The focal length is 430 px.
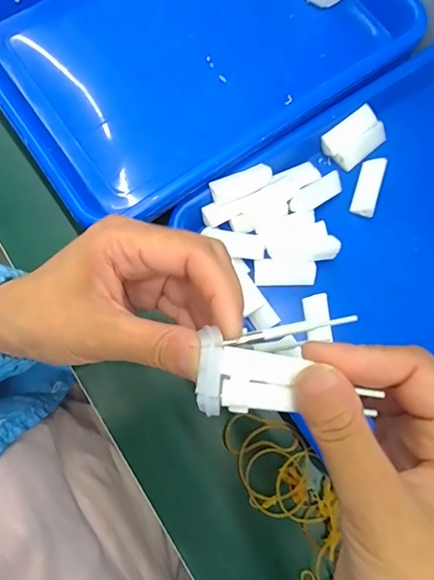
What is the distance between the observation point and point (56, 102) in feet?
1.142

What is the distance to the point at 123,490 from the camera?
343mm

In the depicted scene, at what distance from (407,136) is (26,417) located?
0.374 m

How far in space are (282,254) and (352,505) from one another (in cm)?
21.0

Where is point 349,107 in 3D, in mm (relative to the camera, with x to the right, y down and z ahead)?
(107, -147, 344)

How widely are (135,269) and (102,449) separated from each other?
232 millimetres

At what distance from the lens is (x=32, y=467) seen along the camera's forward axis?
0.831 ft

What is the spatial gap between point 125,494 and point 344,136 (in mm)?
340

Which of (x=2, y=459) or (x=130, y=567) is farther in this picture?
(x=130, y=567)

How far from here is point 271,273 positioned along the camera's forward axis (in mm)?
329

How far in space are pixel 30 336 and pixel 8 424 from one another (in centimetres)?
10.2

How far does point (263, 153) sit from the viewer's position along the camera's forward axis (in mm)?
332

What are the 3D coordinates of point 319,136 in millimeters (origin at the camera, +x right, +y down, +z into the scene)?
(83, -124, 346)

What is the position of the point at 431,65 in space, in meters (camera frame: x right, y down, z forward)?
(0.181, -0.189, 0.360)

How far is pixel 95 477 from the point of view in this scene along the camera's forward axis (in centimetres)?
32.4

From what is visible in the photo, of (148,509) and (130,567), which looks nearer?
(130,567)

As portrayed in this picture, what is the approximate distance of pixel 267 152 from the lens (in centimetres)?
33.4

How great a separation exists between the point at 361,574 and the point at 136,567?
21.2 cm

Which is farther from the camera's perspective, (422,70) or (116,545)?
(422,70)

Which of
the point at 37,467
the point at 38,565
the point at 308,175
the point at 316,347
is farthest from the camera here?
the point at 308,175

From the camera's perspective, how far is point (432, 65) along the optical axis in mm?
359

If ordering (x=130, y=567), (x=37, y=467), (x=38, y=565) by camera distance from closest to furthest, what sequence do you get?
(x=38, y=565), (x=37, y=467), (x=130, y=567)

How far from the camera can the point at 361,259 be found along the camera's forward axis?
33.8 centimetres
